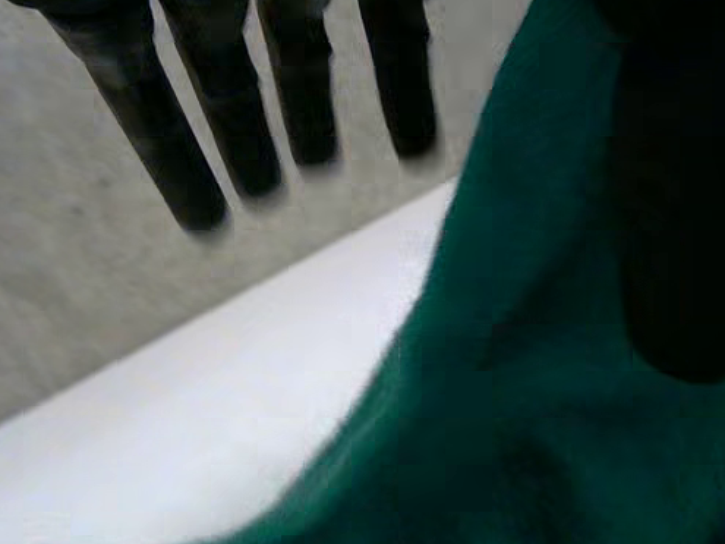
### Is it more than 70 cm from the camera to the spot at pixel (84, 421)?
Nope

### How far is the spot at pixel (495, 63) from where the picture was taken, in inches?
38.6 in

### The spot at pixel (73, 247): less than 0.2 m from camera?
Nope

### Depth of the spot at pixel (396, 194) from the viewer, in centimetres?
84.8 cm

